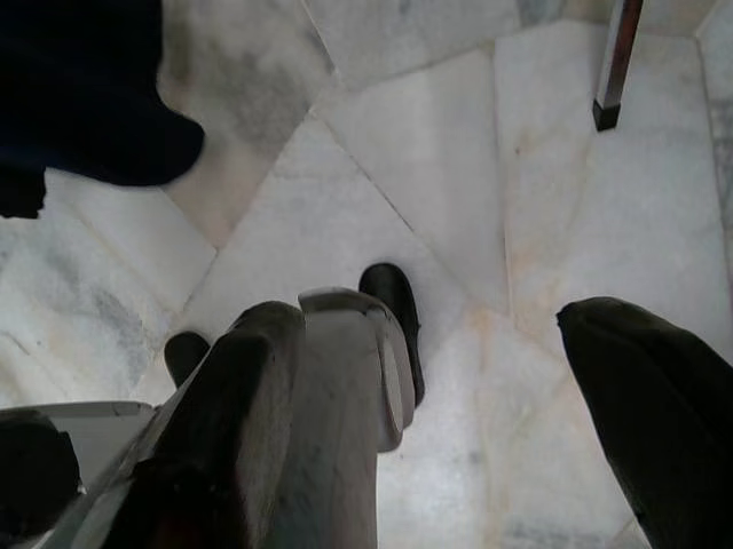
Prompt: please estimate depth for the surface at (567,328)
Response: Roughly 9.9 cm

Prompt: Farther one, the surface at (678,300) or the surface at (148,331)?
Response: The surface at (148,331)

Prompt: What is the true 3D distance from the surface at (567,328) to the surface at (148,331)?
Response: Roughly 68.9 cm

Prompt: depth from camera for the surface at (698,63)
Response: Roughly 54.7 cm

